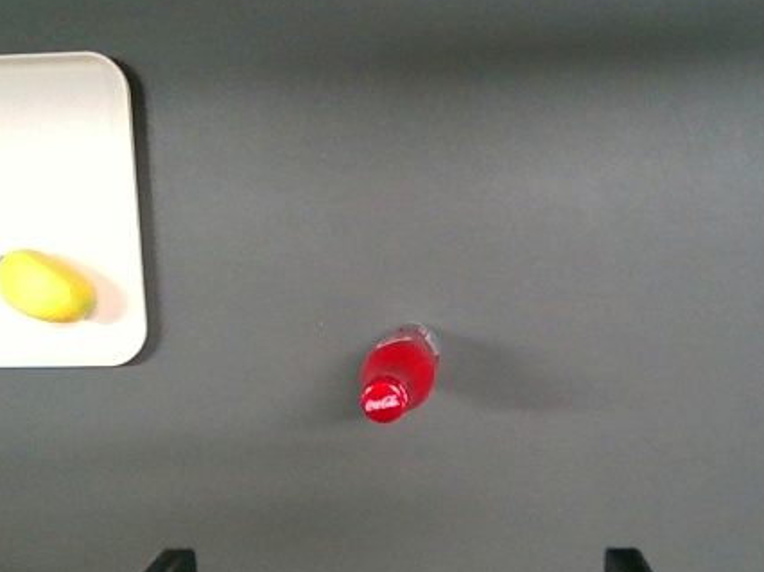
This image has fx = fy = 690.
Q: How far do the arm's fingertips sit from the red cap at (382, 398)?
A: 26.4 centimeters
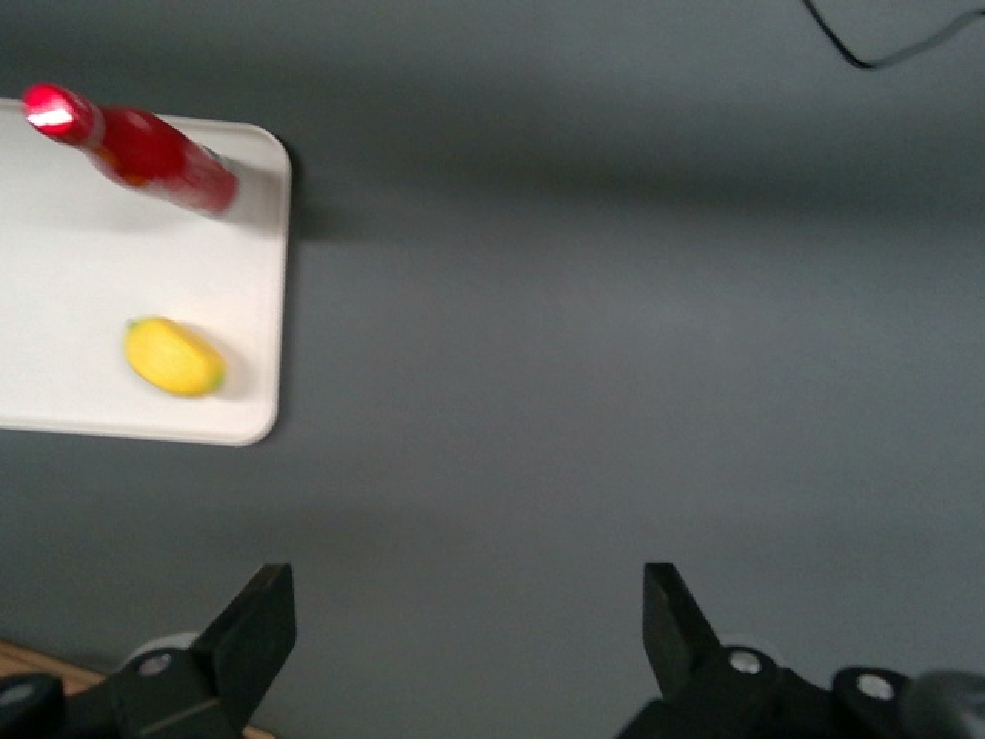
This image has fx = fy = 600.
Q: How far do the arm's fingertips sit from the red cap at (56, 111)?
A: 32.4 centimeters
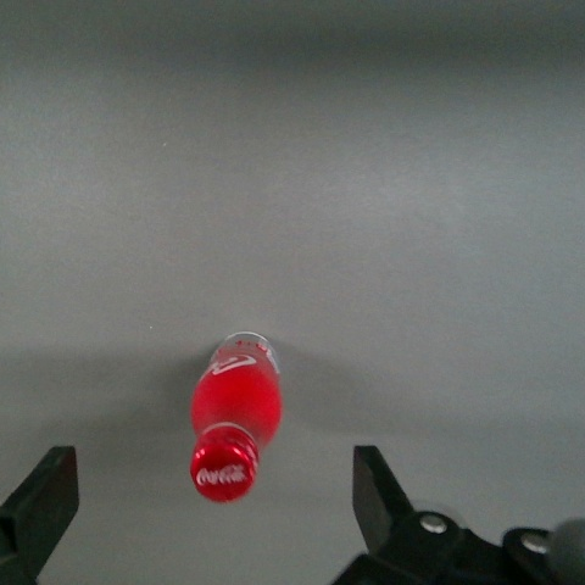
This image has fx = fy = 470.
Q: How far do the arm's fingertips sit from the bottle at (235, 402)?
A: 8.1 centimeters
